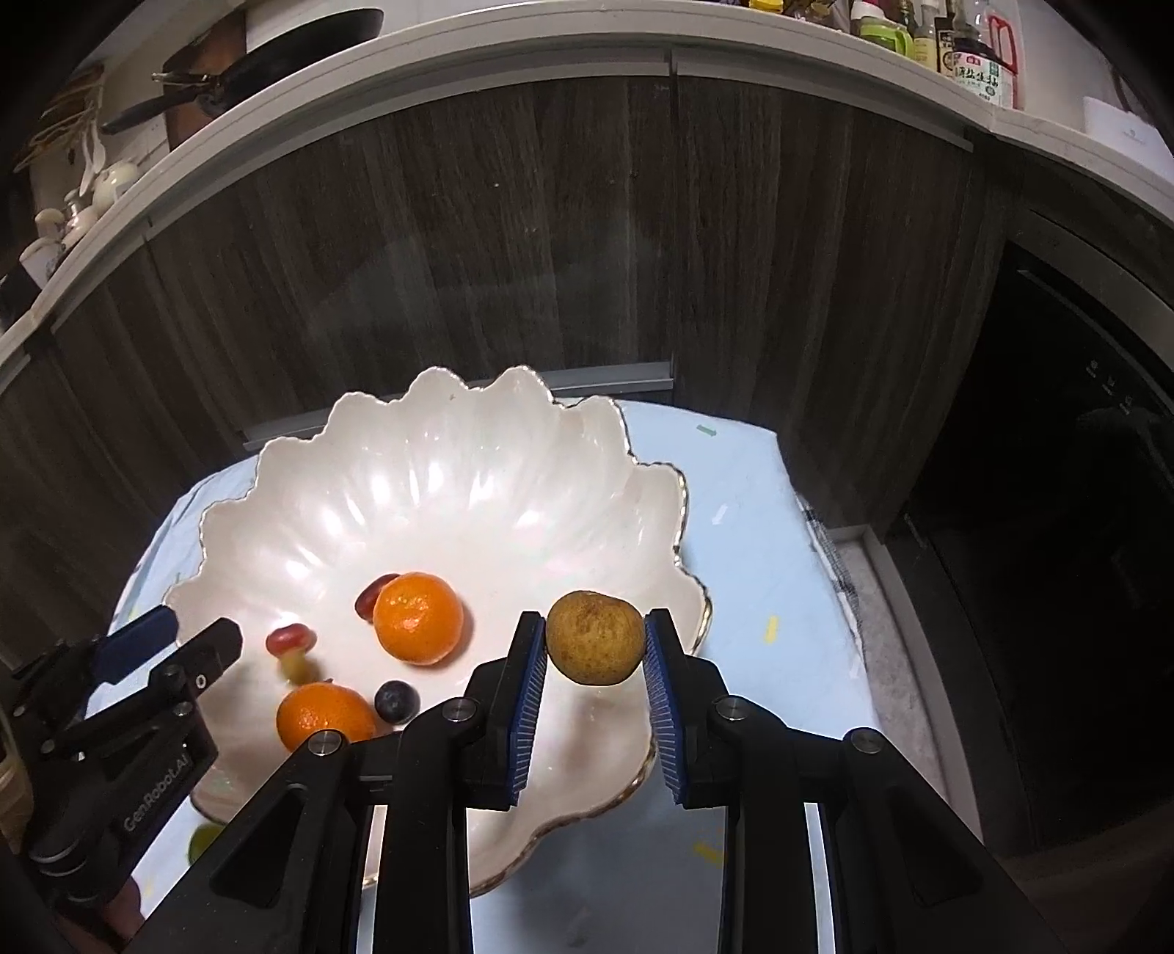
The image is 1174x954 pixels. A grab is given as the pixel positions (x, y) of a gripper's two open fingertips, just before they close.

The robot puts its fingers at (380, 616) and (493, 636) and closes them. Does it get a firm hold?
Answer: Yes

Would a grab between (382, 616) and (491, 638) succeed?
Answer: Yes

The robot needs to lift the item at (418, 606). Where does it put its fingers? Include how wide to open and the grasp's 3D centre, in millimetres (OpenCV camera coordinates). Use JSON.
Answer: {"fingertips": [[412, 701], [448, 571]], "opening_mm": 76, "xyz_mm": [-84, 65, 216]}

